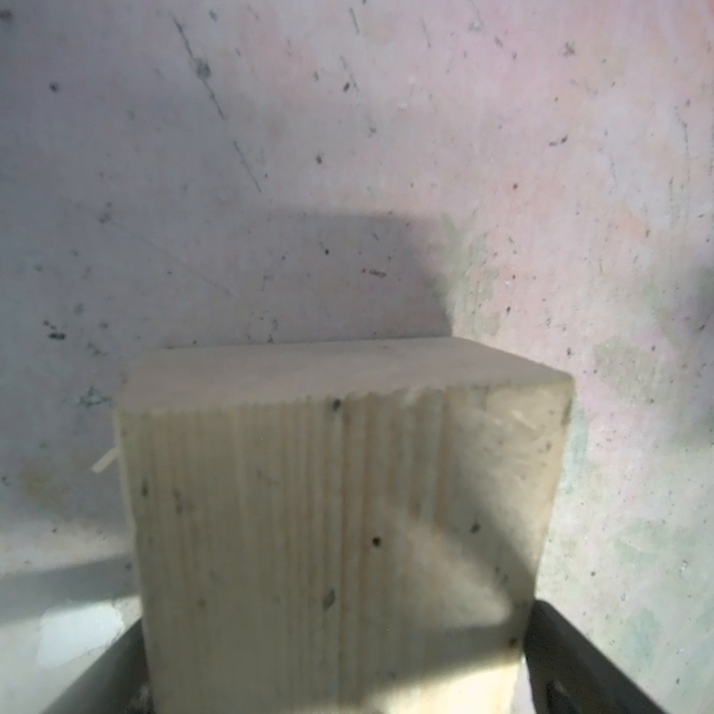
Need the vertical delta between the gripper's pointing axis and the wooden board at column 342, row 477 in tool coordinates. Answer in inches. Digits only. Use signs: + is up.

1.8

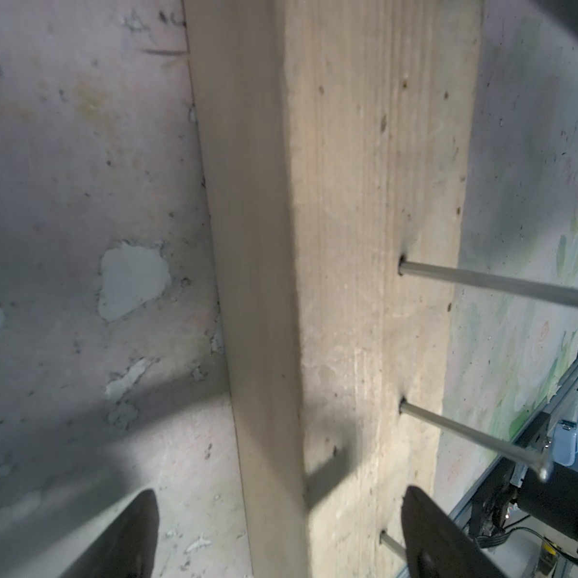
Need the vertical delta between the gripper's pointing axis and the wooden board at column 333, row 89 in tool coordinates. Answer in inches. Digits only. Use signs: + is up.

3.8

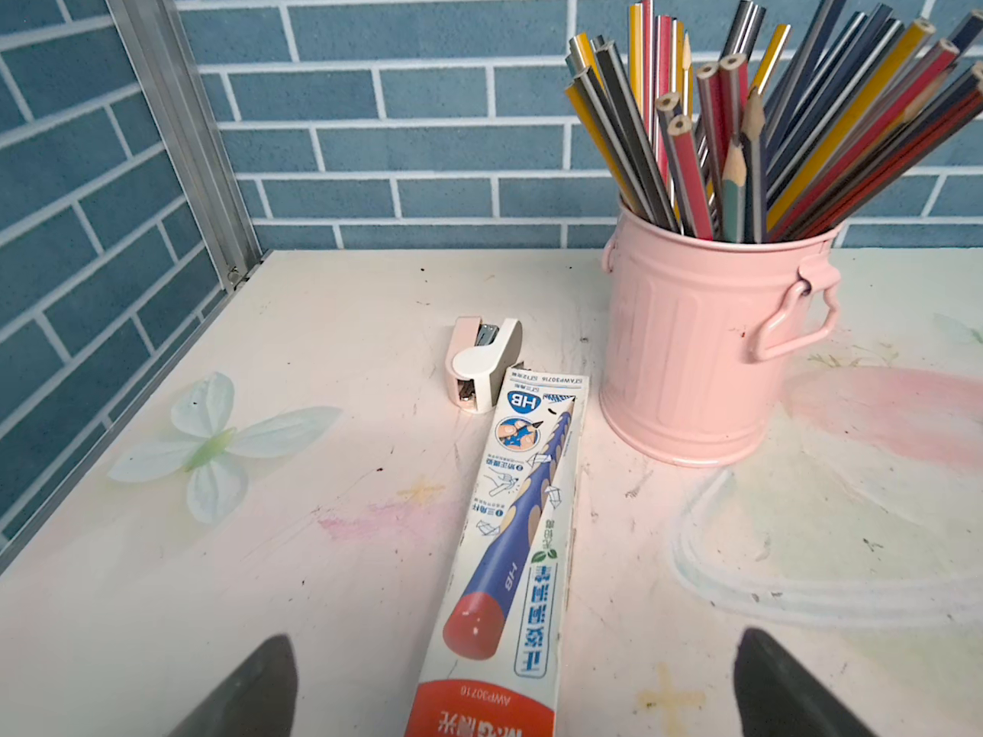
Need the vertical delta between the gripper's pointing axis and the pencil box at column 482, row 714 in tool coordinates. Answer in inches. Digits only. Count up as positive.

-3.0

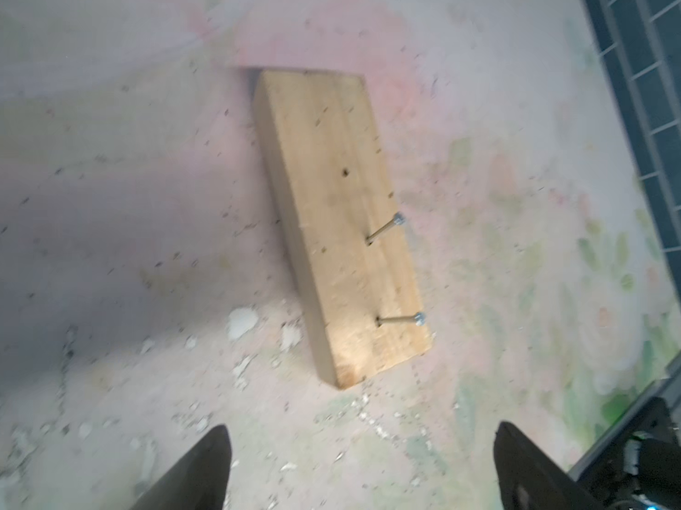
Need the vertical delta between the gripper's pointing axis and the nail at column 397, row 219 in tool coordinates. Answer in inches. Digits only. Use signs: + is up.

0.4

